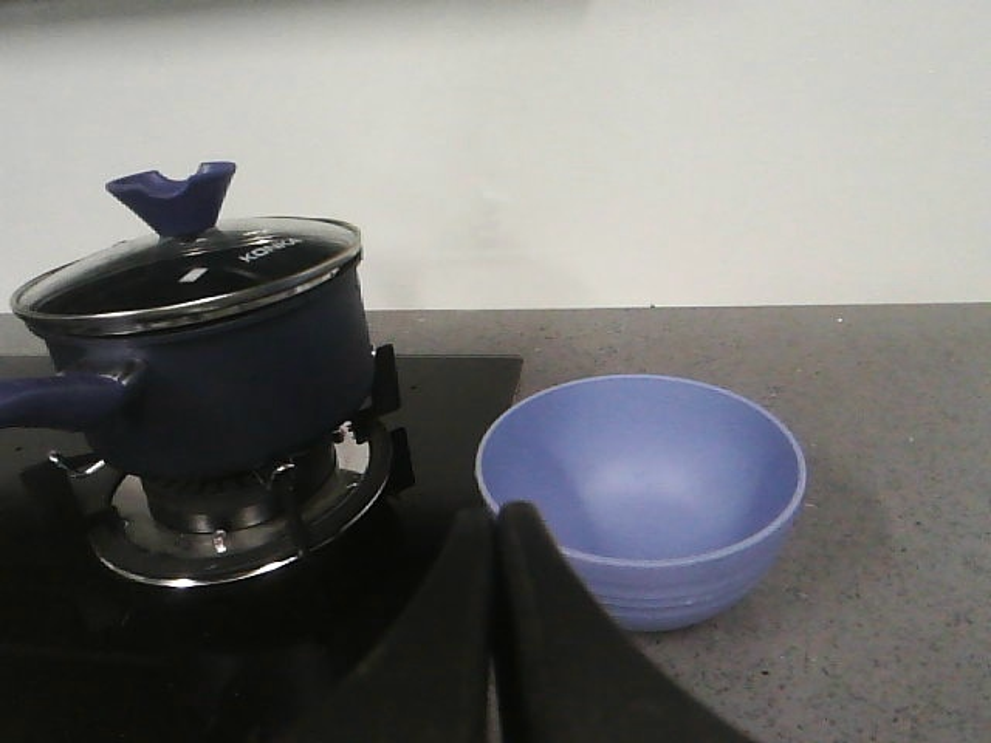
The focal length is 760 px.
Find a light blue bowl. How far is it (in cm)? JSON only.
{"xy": [666, 480], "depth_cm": 42.6}
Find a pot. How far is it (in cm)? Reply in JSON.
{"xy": [208, 344], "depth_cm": 34.6}
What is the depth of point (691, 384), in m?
0.411
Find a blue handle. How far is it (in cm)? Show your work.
Position in the image: (174, 208)
Edges: (171, 180), (179, 235)
Size in pixels = sqrt((179 - 171)^2 + (235 - 180)^2) = 56 px
Physical size: about 2.8 cm
Distance = focal length * physical size / size in pixels = 760 * 2.8 / 56 = 38.0 cm
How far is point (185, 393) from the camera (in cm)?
35.4
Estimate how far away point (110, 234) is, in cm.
72.4
